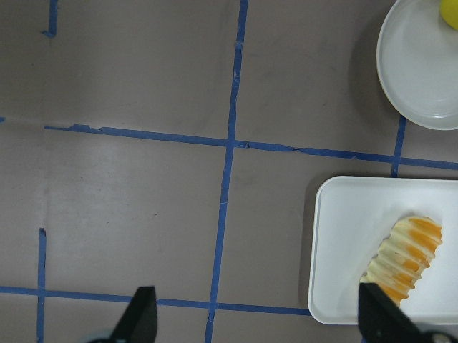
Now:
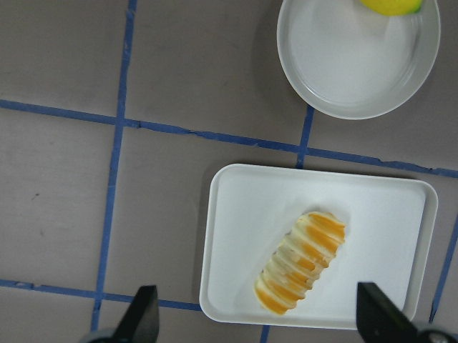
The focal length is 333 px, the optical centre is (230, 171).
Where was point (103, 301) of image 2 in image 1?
[216, 311]
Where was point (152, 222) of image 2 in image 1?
[260, 234]
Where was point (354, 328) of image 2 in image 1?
[449, 323]
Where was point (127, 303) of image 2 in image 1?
[239, 311]
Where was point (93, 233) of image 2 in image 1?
[207, 247]
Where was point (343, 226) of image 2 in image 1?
[440, 228]
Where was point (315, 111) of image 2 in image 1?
[407, 124]
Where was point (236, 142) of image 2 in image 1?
[336, 156]
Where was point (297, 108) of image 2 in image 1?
[390, 121]
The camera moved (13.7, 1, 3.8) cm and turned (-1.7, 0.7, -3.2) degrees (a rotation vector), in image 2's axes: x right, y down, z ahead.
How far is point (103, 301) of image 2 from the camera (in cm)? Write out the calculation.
In image 1: (216, 311)
Lens distortion: small
Corrected for the turn = (216, 311) rotated by (1.7, -0.7, 3.2) degrees = (205, 299)
Shift in x = 205 − 103 = 102 px
Pixels from centre = 205 − 230 = -25 px
Depth = (focal length × move right − pixels from centre × move ahead) / shift = (333 × 13.7 − (-25) × 3.8) / 102 = (4562.1 − (-95)) / 102 = 4657.1 / 102 = 45.7 cm
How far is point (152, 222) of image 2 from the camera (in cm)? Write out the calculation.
In image 1: (260, 234)
Lens distortion: small
Corrected for the turn = (260, 234) rotated by (1.7, -0.7, 3.2) degrees = (252, 225)
Shift in x = 252 − 152 = 100 px
Pixels from centre = 252 − 230 = 22 px
Depth = (focal length × move right − pixels from centre × move ahead) / shift = (333 × 13.7 − 22 × 3.8) / 100 = (4562.1 − 83.6) / 100 = 4478.5 / 100 = 44.8 cm
